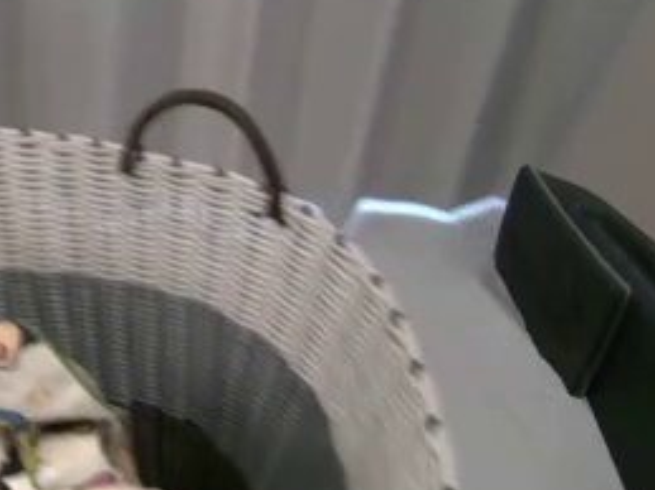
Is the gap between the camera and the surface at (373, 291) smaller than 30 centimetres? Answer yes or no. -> No
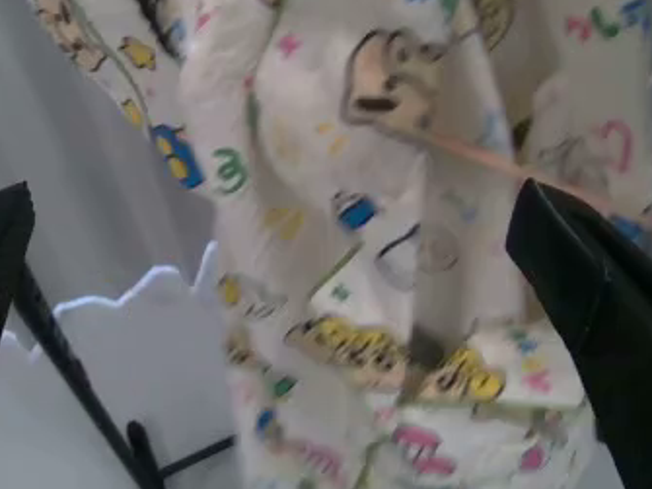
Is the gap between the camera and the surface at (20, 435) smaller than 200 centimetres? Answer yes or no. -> Yes
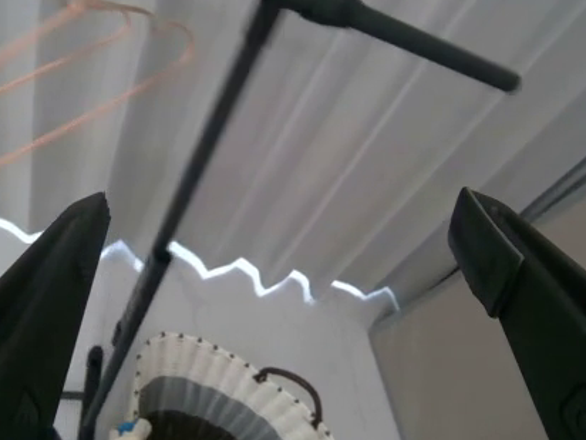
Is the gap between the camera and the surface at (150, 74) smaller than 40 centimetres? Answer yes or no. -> No
